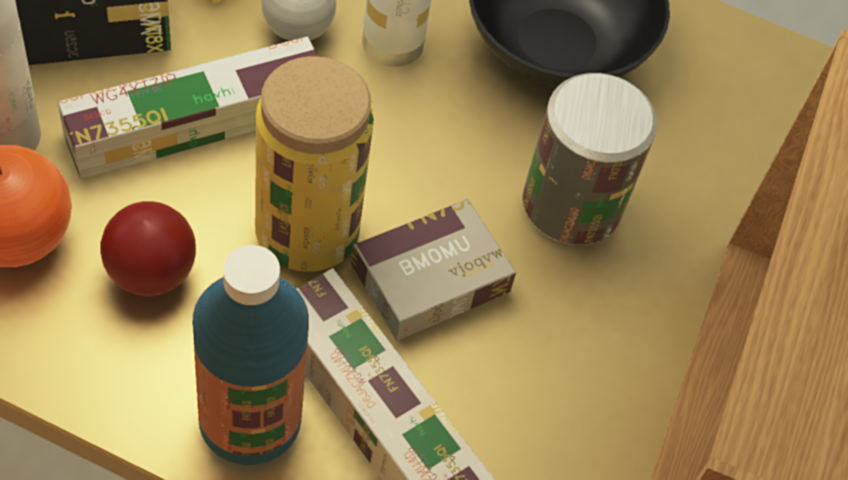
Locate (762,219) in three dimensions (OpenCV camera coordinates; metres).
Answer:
(0.236, -0.014, 0.982)

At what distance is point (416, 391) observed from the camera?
883 mm

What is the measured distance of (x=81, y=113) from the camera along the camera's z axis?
0.97m

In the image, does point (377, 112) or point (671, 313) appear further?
point (377, 112)

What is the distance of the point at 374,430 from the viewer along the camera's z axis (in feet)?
2.84

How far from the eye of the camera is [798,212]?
2.474 ft

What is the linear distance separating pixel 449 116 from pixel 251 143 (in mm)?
150

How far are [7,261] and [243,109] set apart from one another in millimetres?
199

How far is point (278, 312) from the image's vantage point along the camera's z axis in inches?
30.51

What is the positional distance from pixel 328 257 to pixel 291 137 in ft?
0.43

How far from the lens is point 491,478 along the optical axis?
2.812 ft

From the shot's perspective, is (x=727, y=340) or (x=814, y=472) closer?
(x=814, y=472)

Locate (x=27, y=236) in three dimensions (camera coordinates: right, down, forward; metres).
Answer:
(-0.254, -0.002, 0.903)

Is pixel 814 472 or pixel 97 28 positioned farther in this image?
pixel 97 28

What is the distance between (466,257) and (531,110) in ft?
0.54

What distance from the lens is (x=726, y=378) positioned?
3.135ft

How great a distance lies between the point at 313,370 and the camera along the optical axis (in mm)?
910
